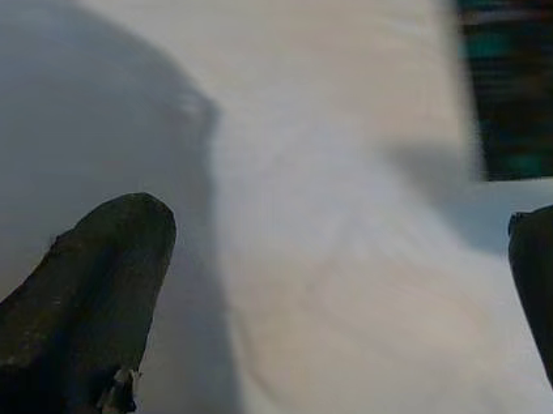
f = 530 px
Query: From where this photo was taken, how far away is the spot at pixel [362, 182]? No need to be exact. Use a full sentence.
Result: The spot at pixel [362, 182] appears at a camera distance of 0.40 meters.
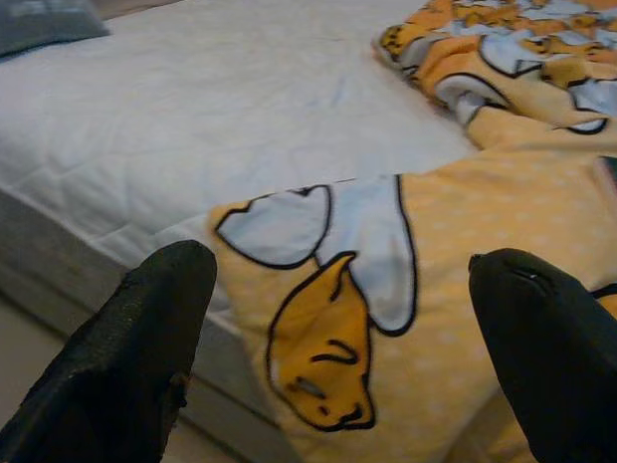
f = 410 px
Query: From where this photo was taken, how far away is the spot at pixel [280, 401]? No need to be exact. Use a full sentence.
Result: The spot at pixel [280, 401] appears at a camera distance of 0.38 meters.
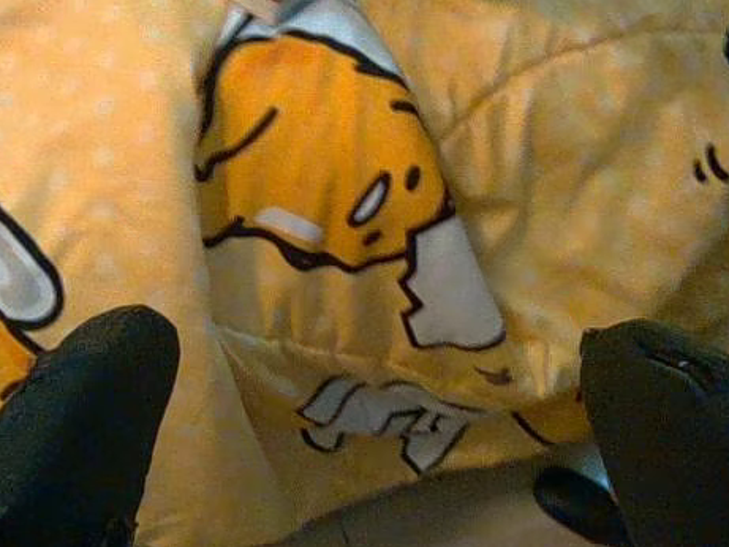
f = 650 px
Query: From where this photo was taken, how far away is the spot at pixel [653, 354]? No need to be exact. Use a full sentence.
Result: The spot at pixel [653, 354] appears at a camera distance of 0.09 meters.
